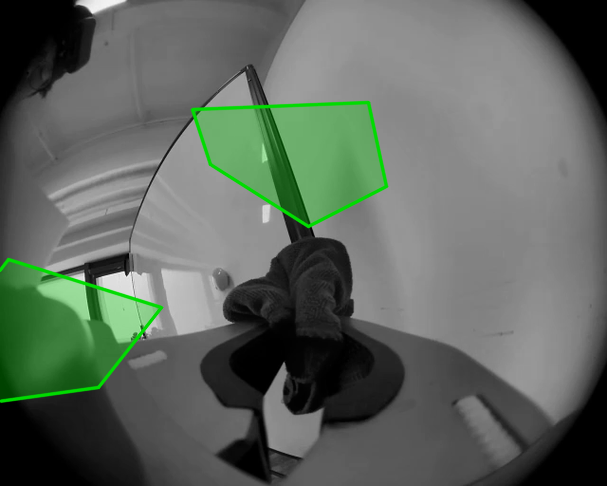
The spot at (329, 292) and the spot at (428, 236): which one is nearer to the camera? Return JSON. {"answer": "spot at (329, 292)"}
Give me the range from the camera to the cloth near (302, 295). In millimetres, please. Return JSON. {"answer_mm": 85}
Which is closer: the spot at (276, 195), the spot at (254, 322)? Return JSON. {"answer": "spot at (254, 322)"}
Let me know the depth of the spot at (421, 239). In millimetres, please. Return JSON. {"answer_mm": 247}
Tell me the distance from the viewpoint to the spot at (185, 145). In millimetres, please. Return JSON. {"answer_mm": 255}
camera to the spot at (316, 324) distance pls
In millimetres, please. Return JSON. {"answer_mm": 72}
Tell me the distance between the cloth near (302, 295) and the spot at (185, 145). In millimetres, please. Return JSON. {"answer_mm": 433}
